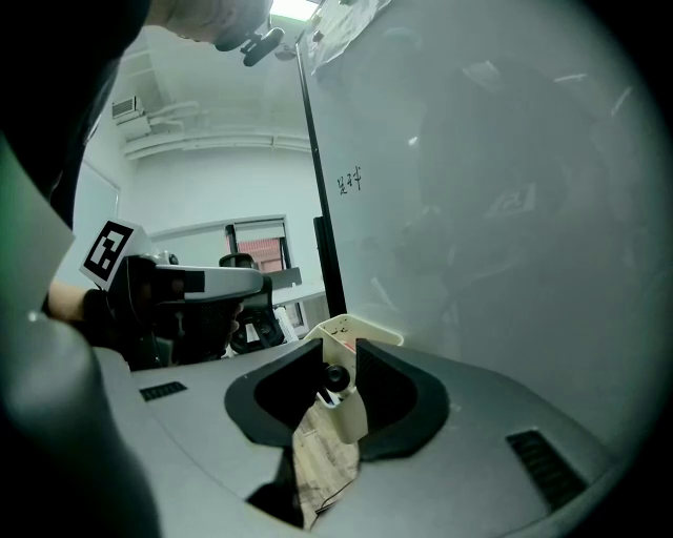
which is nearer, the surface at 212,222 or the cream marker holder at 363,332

The cream marker holder at 363,332

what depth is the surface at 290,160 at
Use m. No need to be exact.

Approx. 2.19 m

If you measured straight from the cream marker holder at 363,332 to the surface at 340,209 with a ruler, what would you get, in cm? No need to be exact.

Approx. 18 cm

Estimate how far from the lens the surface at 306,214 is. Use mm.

Approx. 2383 mm

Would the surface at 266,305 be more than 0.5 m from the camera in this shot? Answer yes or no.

Yes

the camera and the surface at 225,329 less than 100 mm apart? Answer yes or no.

No

